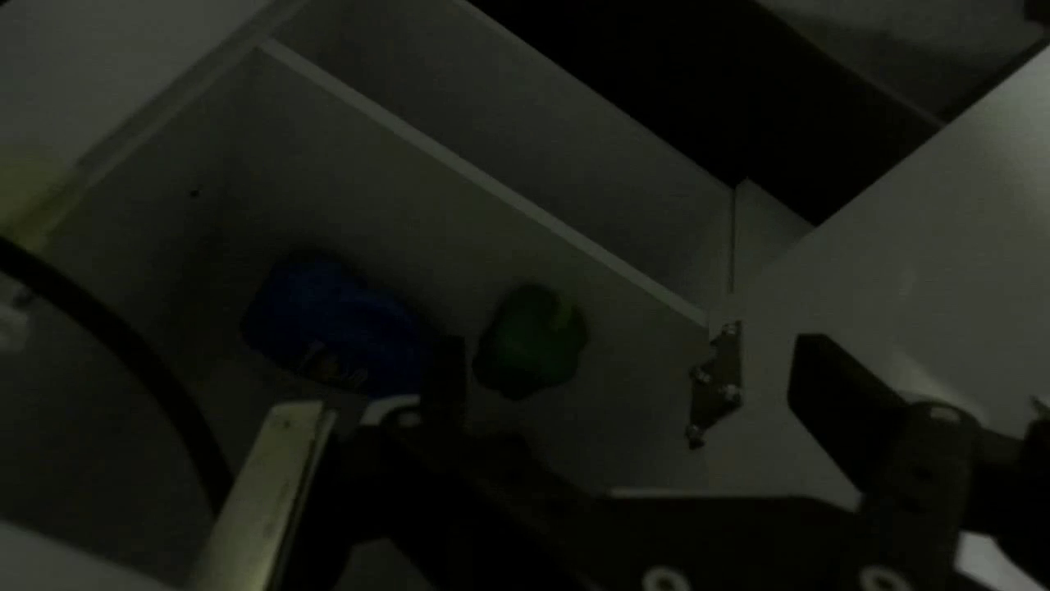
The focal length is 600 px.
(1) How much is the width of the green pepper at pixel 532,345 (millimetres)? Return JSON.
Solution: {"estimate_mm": 48}
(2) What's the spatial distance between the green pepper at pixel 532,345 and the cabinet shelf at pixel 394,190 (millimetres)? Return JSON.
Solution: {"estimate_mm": 96}
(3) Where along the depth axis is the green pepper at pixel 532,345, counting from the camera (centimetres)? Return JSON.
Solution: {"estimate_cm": 28}
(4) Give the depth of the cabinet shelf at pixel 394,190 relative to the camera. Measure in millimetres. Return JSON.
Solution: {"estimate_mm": 270}
